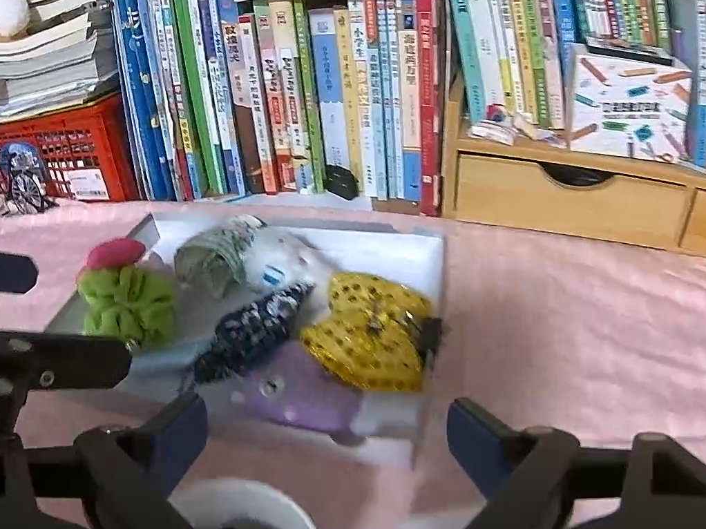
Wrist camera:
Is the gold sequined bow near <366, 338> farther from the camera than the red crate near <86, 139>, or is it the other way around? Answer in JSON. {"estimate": "red crate"}
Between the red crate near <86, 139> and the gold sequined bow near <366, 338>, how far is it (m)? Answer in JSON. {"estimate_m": 0.439}
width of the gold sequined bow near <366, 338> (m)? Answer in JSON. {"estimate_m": 0.068}
